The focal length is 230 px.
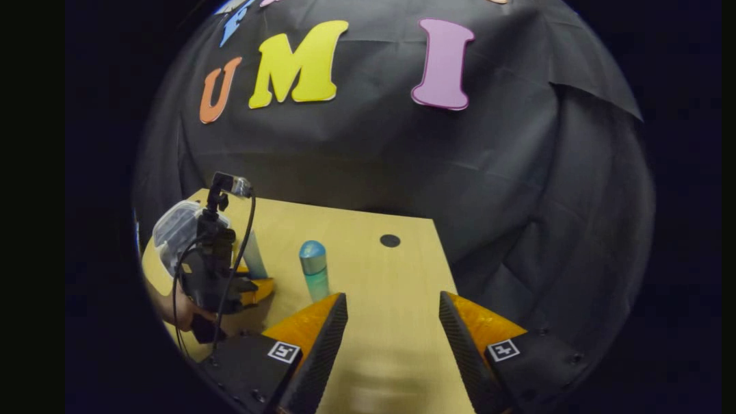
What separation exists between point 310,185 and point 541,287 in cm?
94.5

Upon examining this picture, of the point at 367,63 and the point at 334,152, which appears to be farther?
the point at 334,152

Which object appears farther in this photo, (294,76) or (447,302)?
(294,76)

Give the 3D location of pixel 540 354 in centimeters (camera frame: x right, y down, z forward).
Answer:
(6.3, 6.2, 4.6)

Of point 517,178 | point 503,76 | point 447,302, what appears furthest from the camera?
point 517,178

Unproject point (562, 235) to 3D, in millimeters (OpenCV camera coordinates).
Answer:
(647, 93, 536)

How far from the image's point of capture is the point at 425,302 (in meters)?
0.41

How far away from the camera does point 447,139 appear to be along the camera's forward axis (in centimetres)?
61.7

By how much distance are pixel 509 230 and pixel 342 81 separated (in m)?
0.83

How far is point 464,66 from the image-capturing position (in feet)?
1.63

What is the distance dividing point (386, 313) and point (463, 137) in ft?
1.91

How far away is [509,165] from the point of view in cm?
62.2

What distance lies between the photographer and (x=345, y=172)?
2.344 ft

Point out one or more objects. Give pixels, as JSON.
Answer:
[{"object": "tube", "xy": [254, 256]}, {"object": "suitcase", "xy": [177, 225]}, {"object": "bottle", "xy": [314, 270]}]

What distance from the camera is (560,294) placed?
0.49m

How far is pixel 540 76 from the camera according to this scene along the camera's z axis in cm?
45.5

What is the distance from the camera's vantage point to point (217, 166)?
72.5cm

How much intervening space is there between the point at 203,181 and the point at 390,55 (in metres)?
0.89
